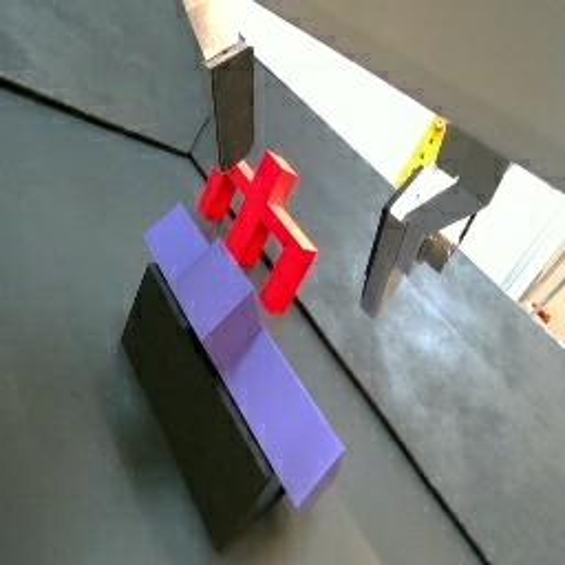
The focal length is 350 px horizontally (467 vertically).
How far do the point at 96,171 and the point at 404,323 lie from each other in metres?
0.359

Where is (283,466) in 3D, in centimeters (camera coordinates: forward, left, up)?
(16.2, -0.4, -6.4)

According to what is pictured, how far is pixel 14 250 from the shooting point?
0.740ft

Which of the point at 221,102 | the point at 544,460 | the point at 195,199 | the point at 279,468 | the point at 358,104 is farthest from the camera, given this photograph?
the point at 358,104

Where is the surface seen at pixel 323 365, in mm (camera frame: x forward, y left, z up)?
(372, -51, -65)

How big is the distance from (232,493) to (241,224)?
266mm

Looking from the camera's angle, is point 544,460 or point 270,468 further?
point 544,460

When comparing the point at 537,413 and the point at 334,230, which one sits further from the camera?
the point at 334,230

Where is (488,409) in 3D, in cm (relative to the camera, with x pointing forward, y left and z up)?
(35.6, -22.1, -9.7)

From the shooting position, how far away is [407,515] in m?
0.289

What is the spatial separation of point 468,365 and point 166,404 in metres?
0.326

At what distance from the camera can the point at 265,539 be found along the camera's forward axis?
19.8 centimetres

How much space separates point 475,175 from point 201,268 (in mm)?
121

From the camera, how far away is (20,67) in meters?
0.354

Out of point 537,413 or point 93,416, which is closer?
point 93,416

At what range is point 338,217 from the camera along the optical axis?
1.542 ft

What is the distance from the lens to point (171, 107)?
50.4 cm

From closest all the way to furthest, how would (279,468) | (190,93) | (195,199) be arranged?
(279,468) < (195,199) < (190,93)

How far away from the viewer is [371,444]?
0.327m

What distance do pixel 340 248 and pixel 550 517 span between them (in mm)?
290

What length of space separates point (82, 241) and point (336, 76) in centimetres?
48.9

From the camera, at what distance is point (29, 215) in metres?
0.254

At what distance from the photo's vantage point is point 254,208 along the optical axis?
390 mm
